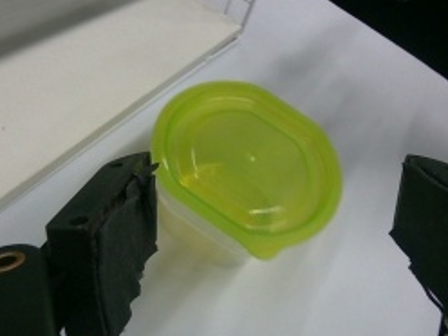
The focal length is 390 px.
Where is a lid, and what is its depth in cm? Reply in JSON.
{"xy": [244, 154], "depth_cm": 21.3}
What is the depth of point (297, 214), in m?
0.20
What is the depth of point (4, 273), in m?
0.06
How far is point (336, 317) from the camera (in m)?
0.24
